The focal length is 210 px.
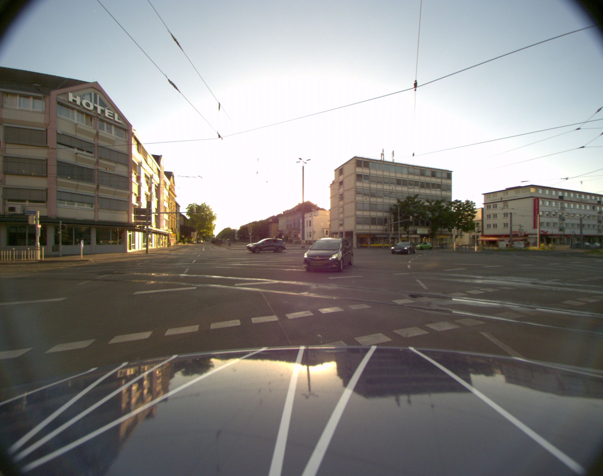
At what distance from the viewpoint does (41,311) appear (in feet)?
16.2

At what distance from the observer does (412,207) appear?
45.4 meters

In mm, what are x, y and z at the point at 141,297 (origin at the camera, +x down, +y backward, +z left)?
(1630, -6030, 4603)

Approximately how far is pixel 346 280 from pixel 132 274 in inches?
379

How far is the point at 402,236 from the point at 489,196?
3740 cm

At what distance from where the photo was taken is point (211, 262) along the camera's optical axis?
1491 cm

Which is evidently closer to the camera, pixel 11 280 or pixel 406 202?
pixel 11 280

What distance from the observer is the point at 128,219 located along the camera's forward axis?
88.9ft

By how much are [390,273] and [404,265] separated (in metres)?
3.99

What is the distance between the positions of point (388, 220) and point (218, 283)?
4158 cm

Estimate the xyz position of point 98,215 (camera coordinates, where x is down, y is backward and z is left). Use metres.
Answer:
(-2.91, -24.42, 23.58)

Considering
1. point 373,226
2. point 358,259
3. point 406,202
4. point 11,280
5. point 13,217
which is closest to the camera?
point 11,280

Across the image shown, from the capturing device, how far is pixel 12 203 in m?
20.6

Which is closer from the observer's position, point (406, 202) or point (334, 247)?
point (334, 247)

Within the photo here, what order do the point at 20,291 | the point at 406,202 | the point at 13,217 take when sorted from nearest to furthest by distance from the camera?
1. the point at 20,291
2. the point at 13,217
3. the point at 406,202

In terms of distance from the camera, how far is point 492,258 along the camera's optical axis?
18.0m

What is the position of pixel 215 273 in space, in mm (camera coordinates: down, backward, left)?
(1565, -9971, 4114)

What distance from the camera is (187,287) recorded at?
719 cm

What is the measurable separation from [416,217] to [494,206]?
121ft

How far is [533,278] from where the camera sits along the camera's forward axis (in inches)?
339

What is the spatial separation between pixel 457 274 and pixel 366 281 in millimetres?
5113

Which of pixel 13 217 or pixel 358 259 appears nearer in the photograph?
pixel 358 259

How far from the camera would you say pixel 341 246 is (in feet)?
36.3
